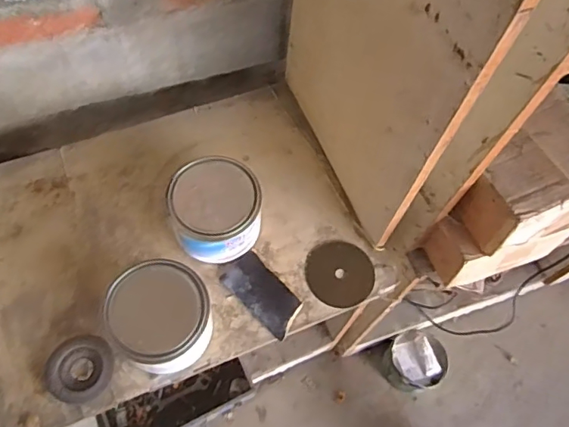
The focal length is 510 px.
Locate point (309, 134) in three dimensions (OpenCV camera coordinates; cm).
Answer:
(4.2, -13.6, 88.1)

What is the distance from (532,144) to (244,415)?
39.99 inches

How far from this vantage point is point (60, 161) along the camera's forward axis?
83.2 cm

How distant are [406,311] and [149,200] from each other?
0.80 meters

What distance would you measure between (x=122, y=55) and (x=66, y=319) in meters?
0.41

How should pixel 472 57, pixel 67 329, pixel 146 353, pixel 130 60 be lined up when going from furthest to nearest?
pixel 130 60, pixel 67 329, pixel 146 353, pixel 472 57

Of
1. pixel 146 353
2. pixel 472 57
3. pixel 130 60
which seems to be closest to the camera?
pixel 472 57

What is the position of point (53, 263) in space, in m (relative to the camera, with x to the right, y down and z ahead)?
(-0.341, 0.074, 0.758)

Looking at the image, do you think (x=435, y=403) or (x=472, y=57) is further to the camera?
(x=435, y=403)

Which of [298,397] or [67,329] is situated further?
[298,397]

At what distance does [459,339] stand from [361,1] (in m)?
1.12

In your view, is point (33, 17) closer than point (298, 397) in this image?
Yes

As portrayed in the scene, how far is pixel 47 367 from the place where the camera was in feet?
2.27

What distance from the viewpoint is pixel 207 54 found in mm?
874

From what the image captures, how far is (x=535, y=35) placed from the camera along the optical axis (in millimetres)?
446

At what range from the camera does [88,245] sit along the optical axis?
0.77 metres

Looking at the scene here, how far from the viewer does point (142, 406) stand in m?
1.16

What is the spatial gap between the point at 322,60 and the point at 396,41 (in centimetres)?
22.8

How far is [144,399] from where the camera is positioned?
116.3cm

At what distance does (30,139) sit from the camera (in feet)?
3.09

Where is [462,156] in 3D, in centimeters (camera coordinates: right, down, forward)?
(20.8, -6.7, 59.9)

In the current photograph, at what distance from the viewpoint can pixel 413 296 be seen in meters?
1.34

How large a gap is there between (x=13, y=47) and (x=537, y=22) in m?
0.66
